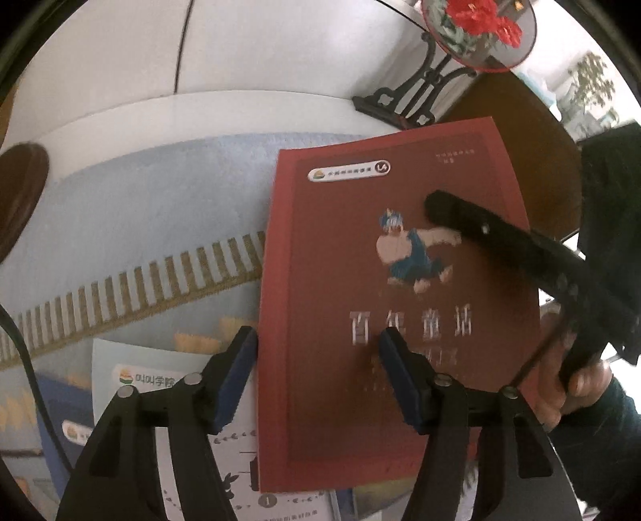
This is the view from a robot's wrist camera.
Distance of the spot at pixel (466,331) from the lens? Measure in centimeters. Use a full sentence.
The spot at pixel (466,331) lies at roughly 11.1 centimeters from the camera.
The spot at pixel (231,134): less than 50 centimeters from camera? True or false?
true
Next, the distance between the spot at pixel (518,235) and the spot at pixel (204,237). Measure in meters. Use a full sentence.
A string stretched from the spot at pixel (518,235) to the spot at pixel (204,237) would measure 0.179 meters.
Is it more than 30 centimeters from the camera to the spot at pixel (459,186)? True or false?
false
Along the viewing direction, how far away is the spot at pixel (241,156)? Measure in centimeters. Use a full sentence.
Seen from the camera, the spot at pixel (241,156) lies at a depth of 18.4 centimeters.
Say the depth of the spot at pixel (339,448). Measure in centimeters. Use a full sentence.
The spot at pixel (339,448) sits 9.9 centimeters from the camera.
